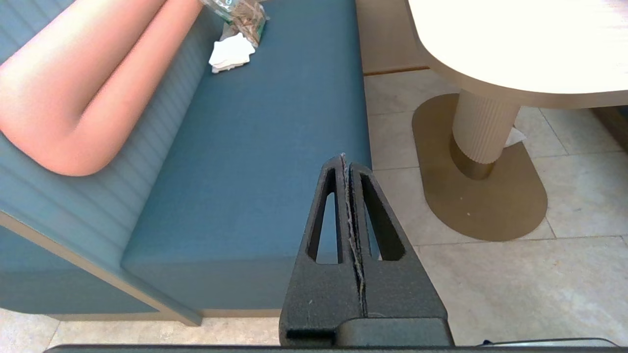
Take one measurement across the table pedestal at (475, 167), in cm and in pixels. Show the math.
Real size ~ 39.8 cm
Edge pixels: (423, 184), (526, 152)
Size in pixels = sqrt((526 - 423)**2 + (184 - 152)**2) = 108 px
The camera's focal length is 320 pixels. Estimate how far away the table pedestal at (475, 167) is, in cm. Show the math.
Distance = focal length * real size / size in pixels = 320 * 39.8 / 108 = 117.9 cm
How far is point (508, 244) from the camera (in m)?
0.959
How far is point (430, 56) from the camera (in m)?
0.420
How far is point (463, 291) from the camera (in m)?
0.900
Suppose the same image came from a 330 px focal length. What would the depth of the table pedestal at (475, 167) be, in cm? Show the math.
Distance = focal length * real size / size in pixels = 330 * 39.8 / 108 = 121.6 cm
